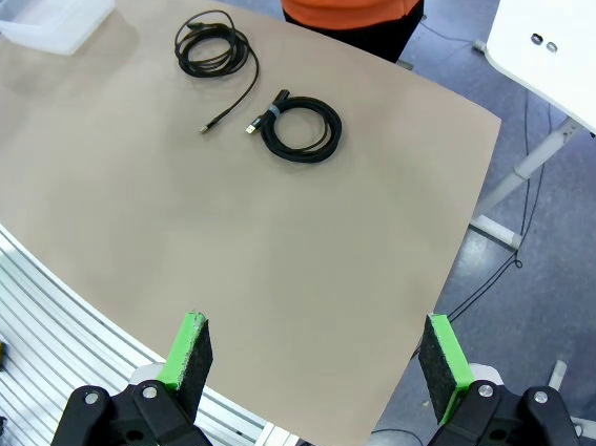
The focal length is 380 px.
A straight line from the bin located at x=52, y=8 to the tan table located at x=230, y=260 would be 80.6 cm long.
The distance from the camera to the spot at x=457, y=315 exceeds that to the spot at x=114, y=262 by 82.3 cm.
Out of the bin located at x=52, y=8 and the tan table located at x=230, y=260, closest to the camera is the tan table.
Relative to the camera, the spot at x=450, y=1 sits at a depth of 185.7 cm.
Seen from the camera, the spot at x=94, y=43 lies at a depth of 66.7 cm.
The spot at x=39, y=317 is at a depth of 64.0 cm.
